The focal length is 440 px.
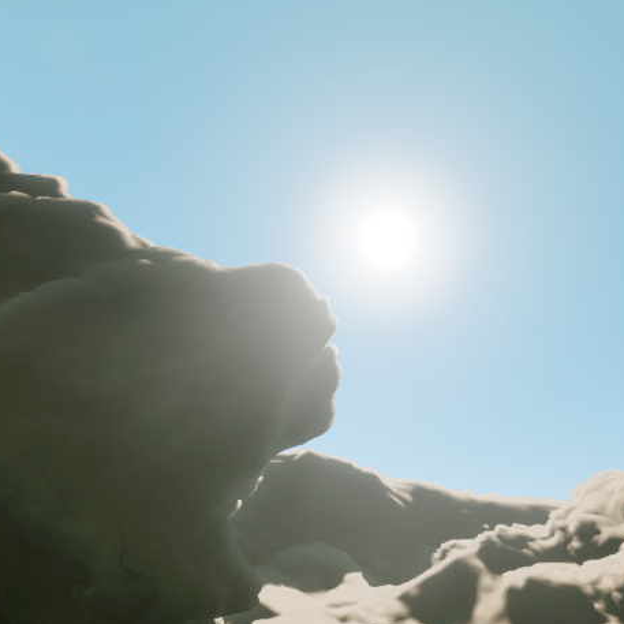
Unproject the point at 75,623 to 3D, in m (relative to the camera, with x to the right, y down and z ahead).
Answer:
(-6.47, 8.58, 11.51)

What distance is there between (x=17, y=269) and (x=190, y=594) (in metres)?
18.5

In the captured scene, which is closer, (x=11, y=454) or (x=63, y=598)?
(x=63, y=598)

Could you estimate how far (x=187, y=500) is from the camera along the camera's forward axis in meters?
17.1

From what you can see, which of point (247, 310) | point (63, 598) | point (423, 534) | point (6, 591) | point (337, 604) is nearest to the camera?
point (6, 591)

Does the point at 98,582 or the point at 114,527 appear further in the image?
the point at 114,527

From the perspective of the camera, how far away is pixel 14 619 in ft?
34.2

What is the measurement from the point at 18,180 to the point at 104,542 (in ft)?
89.1

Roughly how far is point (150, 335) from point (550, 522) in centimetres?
3660

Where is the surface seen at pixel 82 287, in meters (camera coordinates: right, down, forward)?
(-9.72, -0.91, 19.42)

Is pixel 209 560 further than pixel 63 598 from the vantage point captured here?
Yes

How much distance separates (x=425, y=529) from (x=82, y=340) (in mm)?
53657

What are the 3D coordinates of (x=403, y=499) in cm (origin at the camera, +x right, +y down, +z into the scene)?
(1285, 2635, 5805)

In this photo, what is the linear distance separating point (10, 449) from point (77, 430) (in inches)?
83.0

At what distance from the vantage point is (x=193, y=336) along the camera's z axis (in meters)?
19.5

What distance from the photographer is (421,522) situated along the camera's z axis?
2194 inches

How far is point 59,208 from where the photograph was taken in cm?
2692

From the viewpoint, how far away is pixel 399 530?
55281 millimetres

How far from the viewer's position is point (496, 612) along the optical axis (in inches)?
1101

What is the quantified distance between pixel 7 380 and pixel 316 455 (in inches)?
1693

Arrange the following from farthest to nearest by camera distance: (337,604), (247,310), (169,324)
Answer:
(337,604) > (247,310) > (169,324)

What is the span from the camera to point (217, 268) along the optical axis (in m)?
24.2

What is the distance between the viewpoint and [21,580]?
11428 millimetres
